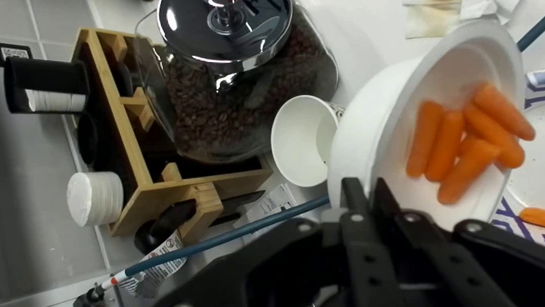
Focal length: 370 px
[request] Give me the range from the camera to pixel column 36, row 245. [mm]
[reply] Approximately 445 mm.
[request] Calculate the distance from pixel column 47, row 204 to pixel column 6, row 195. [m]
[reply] Around 0.04 m, point to point.
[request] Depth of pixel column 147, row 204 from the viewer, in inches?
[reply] 17 in or so.
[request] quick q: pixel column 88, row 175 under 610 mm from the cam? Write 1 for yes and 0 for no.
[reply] 1
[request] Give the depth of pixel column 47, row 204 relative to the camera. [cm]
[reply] 48 cm, roughly.
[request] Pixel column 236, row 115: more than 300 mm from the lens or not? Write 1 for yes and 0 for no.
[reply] 1
